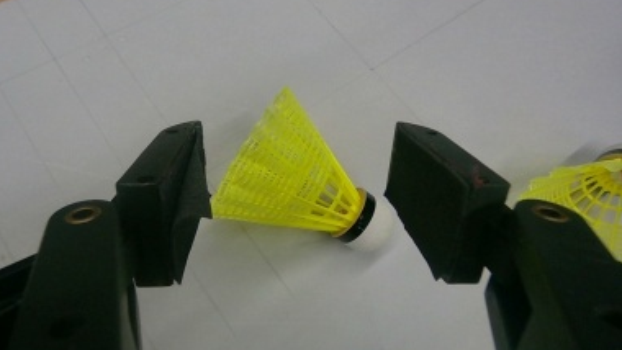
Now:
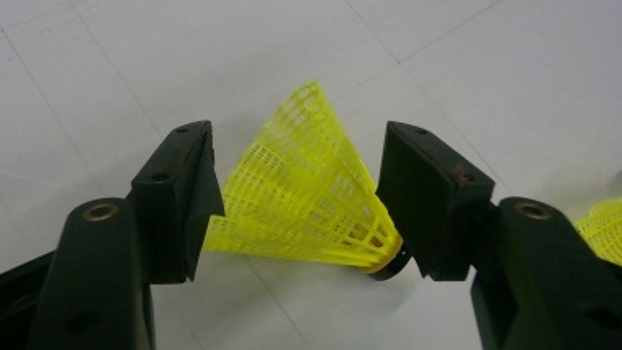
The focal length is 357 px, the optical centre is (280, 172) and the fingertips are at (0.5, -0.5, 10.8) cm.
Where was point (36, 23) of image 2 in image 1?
[79, 52]
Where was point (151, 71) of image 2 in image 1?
[167, 85]
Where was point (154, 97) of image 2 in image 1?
[170, 105]
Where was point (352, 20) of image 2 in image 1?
[332, 36]
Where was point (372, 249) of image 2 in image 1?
[339, 216]
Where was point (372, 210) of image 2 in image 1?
[335, 183]
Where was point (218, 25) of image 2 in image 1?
[220, 46]
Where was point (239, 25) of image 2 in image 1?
[238, 45]
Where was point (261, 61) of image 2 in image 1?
[255, 73]
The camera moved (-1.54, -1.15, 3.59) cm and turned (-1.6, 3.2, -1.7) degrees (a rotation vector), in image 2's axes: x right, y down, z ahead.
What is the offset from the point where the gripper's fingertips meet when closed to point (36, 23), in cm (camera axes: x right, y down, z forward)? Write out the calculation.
Same point in image 1: (79, 52)
Lens distortion: small
Corrected for the turn = (79, 52) rotated by (1.6, -3.2, 1.7) degrees = (54, 30)
Parallax in x = 54 - 36 = 18 px
Pixels from centre = 54 - 280 = -226 px
Depth = (focal length * move right - pixels from centre * move ahead) / parallax = (357 * (-1.54) - (-226) * 3.59) / 18 = (-549.78 - (-811.34)) / 18 = 261.56 / 18 = 14.5 cm
Right of the camera = (x - centre x) * depth / focal length = (36 - 280) * 14.5 / 357 = -9.9 cm
Down from the camera = (y - centre y) * depth / focal length = (23 - 172) * 14.5 / 357 = -6.1 cm
From the fingertips = (right, down, depth) - fingertips = (-9.9, -6.1, 14.5) - (0.5, -0.5, 10.8) = (-10.4, -5.6, 3.7) cm
Would the fingertips close on that exact spot? no
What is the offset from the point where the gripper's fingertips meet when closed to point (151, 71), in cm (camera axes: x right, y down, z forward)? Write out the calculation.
Same point in image 1: (167, 85)
Lens distortion: small
Corrected for the turn = (167, 85) rotated by (1.6, -3.2, 1.7) degrees = (147, 69)
Parallax in x = 147 - 151 = -4 px, too small to triangulate
Estimated depth: about 15.6 cm
Right of the camera = (x - centre x) * depth / focal length = (151 - 280) * 15.6 / 357 = -5.6 cm
Down from the camera = (y - centre y) * depth / focal length = (71 - 172) * 15.6 / 357 = -4.4 cm
From the fingertips = (right, down, depth) - fingertips = (-5.6, -4.4, 15.6) - (0.5, -0.5, 10.8) = (-6.1, -3.9, 4.8) cm
Would the fingertips close on that exact spot? no
